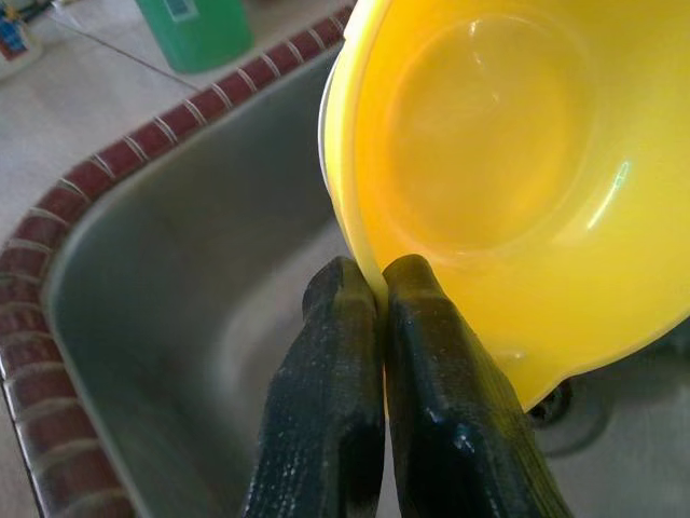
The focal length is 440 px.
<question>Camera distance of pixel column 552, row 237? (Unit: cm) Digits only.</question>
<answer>15.1</answer>
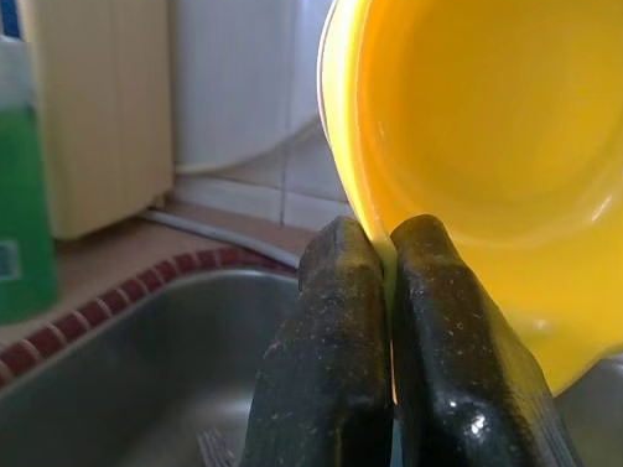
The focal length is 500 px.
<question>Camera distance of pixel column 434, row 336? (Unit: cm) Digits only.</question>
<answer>6.2</answer>
